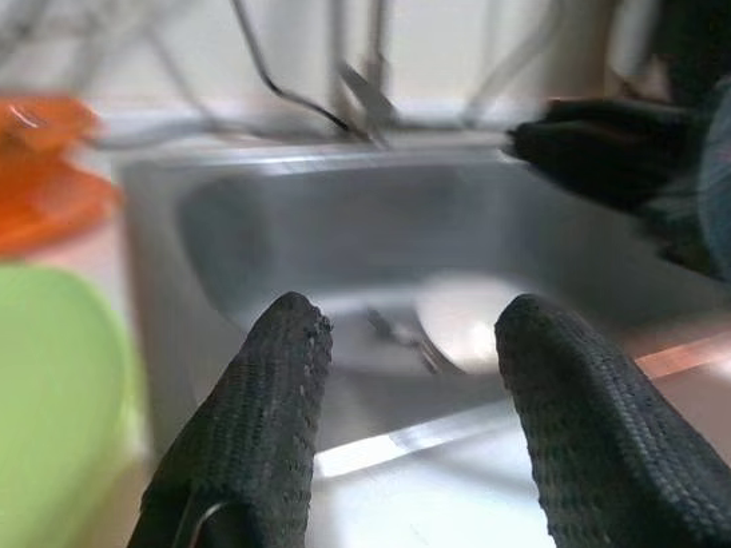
**Question:** Which one is farther, camera-wise: the surface at <370, 528> or the utensil at <386, 329>?
**Answer:** utensil at <386, 329>

**Question:** Is the surface at <59, 0> further away from the camera than the white plate at <473, 318>?
**Answer:** No

**Question:** Relative to the camera, is the surface at <182, 103> farther off than the surface at <382, 479>?
**Answer:** Yes

**Question:** Find the depth of the surface at <198, 305>. Use cm. Digits only.
**Answer:** 27.2

